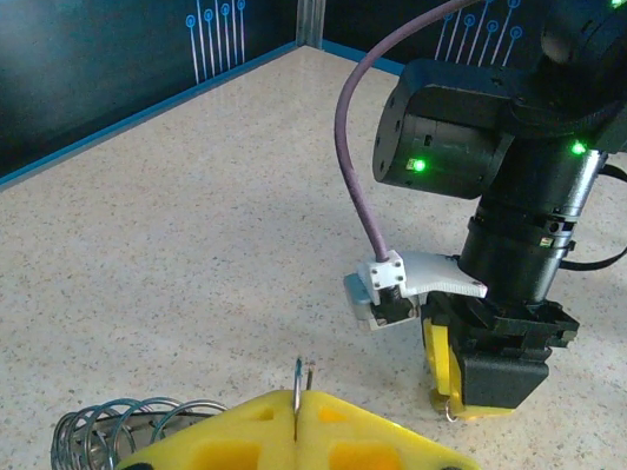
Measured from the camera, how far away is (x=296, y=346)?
1.234ft

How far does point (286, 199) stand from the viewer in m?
0.516

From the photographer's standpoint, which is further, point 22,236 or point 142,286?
point 22,236

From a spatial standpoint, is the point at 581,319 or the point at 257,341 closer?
the point at 257,341

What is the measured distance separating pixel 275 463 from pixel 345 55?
0.867m

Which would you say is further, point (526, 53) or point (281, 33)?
point (281, 33)

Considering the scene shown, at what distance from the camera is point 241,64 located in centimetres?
79.5

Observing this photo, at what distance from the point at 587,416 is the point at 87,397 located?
0.376m

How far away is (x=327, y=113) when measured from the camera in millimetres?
666

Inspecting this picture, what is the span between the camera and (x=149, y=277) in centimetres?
41.8

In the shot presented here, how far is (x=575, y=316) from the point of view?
42.3 centimetres

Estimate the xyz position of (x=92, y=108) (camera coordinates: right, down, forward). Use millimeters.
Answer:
(-292, -167, 594)

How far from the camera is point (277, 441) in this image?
6.9 centimetres

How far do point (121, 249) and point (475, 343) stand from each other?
1.089 feet

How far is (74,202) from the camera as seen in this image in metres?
0.486

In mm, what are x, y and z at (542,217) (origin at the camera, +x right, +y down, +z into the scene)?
(131, -10, 268)

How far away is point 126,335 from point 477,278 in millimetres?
275
